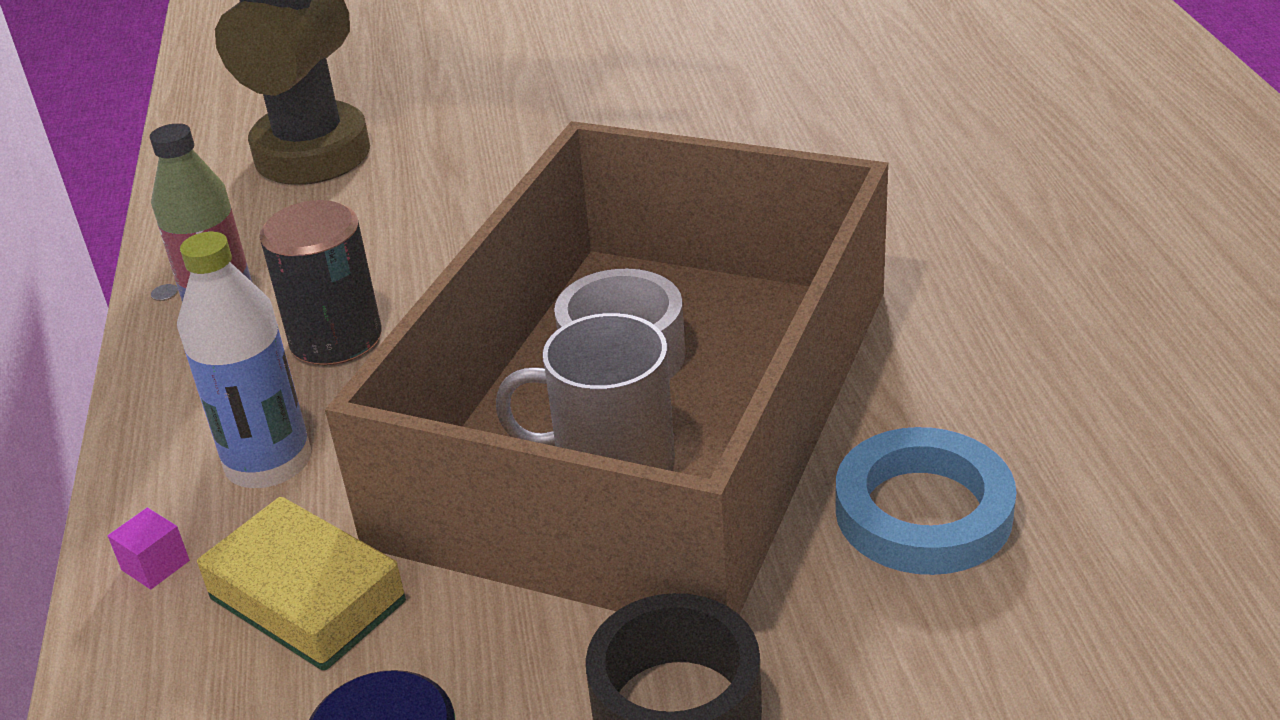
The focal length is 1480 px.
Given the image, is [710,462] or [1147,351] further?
[1147,351]

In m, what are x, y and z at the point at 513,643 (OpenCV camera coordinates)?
(-0.078, 0.175, 0.911)

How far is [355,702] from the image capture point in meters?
0.838

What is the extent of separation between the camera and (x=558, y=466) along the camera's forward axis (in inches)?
34.07

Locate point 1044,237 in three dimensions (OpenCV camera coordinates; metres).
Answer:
(0.335, -0.101, 1.223)

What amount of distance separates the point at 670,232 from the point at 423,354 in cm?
28.5

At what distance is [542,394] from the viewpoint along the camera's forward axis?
3.608 ft

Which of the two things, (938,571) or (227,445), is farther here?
(227,445)

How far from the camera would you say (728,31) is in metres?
1.574

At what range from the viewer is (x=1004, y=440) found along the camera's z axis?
1.027 metres

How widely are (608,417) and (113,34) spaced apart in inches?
135.08

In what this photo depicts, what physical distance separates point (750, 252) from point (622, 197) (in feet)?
0.374

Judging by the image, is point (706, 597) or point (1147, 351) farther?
point (1147, 351)

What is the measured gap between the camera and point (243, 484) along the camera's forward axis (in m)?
1.043

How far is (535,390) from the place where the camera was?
3.622ft

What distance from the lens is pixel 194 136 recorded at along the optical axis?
4.825 feet

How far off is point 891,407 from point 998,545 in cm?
15.7
